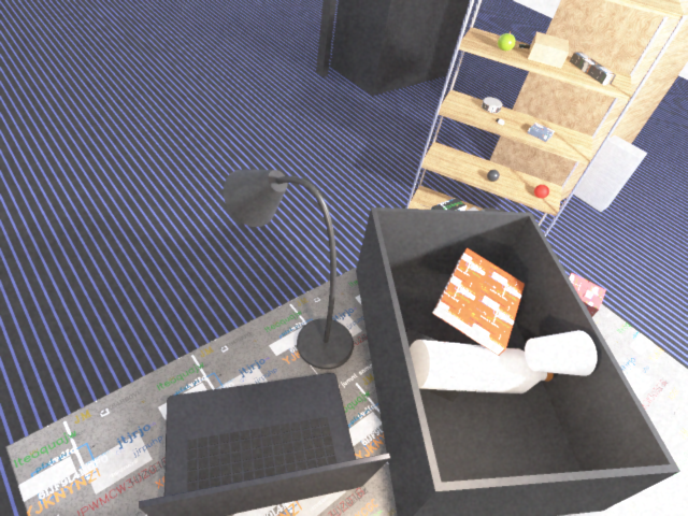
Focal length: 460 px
the camera and the book at (481, 301) more than 46 inches apart?
A) Yes
B) No
Answer: B)
Distance from the bottle at (472, 368) to the cup at (562, 354)?
A) 7 inches
B) 12 inches
Answer: A)
The laptop at (257, 447) — depth?
A) 22 inches
B) 33 inches
Answer: B)
Tell me if the surface at (463, 235) is beyond 21 inches from the camera.
A) Yes
B) No
Answer: A)
At what distance from the camera does the bottle at (472, 368) appear?
A) 22 inches
B) 9 inches
C) 14 inches
D) 33 inches
Answer: D)
